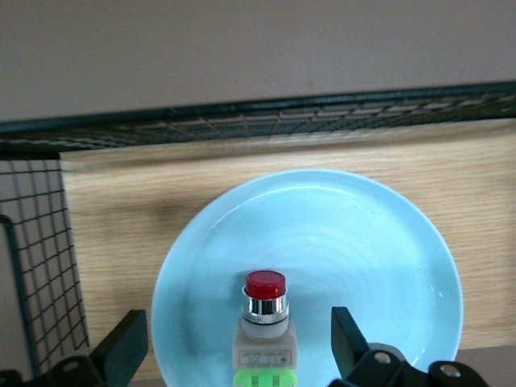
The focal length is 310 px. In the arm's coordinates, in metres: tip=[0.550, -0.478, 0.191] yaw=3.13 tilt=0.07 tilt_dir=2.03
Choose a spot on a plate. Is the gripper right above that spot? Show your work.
Plate: pixel (363, 242)
Spot straight below the gripper: (242, 296)
Offset right in the image ~ 0.082 m
Offset up in the image ~ 0.023 m
Image right, in the arm's axes = (cos(yaw), sin(yaw)) = (cos(3.13), sin(3.13)) = (-1.000, 0.012)
Image up, in the arm's axes = (-sin(yaw), cos(yaw)) = (-0.012, -1.000)
Move = offset right * image right + offset up * image up = 0.082 * (-1.000, 0.012) + 0.023 * (-0.012, -1.000) = (-0.082, -0.022) m
Target = tip + move = (0.550, -0.478) + (-0.082, -0.022) = (0.468, -0.500) m
Distance to move = sqrt((-0.082)**2 + (-0.022)**2) = 0.085 m
Lined up (within 0.02 m)? 0.085 >= 0.02, so no
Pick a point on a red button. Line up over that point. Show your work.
Red button: pixel (265, 322)
Spot straight below the gripper: (242, 296)
Offset right in the image ~ 0.013 m
Offset up in the image ~ -0.013 m
Image right, in the arm's axes = (cos(yaw), sin(yaw)) = (cos(3.13), sin(3.13)) = (-1.000, 0.012)
Image up, in the arm's axes = (-sin(yaw), cos(yaw)) = (-0.012, -1.000)
Move = offset right * image right + offset up * image up = 0.013 * (-1.000, 0.012) + (-0.013) * (-0.012, -1.000) = (-0.013, 0.013) m
Target = tip + move = (0.550, -0.478) + (-0.013, 0.013) = (0.537, -0.465) m
Distance to move = sqrt((-0.013)**2 + 0.013**2) = 0.018 m
Lined up before moving (within 0.02 m)? 0.018 < 0.02, so yes
